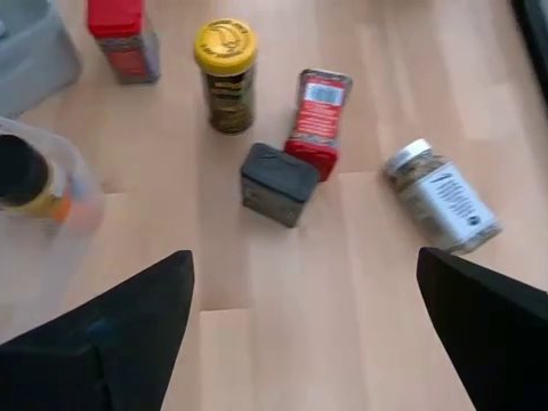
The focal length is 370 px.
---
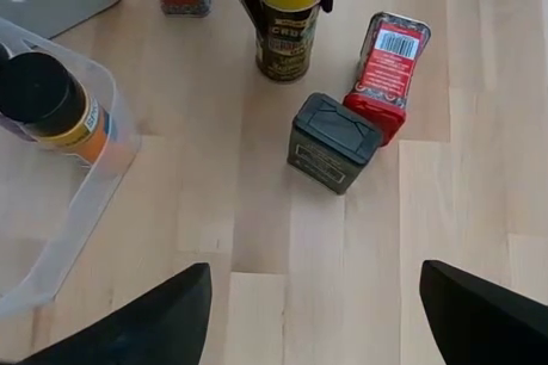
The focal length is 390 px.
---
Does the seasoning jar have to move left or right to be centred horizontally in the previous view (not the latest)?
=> left
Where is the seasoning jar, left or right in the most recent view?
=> left
